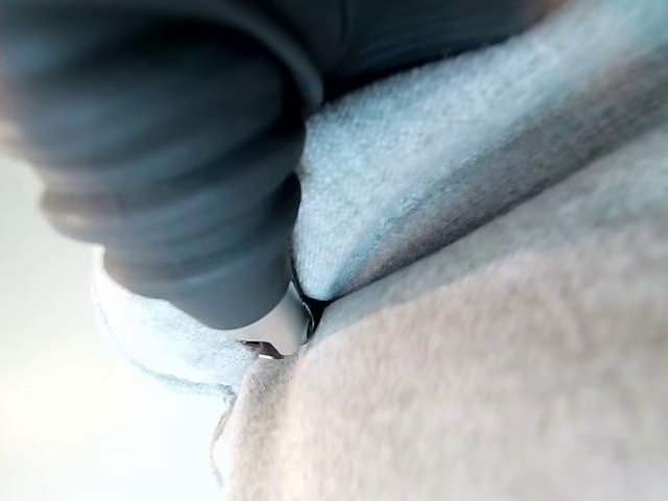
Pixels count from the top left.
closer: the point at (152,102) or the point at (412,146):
The point at (152,102).
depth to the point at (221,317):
8.3 cm.
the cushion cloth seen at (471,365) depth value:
7.7 cm.
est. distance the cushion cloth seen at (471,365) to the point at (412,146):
5.5 cm.
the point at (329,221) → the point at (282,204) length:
1.5 cm.
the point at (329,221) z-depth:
8.3 cm.
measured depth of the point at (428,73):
6.7 cm.
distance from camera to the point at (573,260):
6.4 cm.
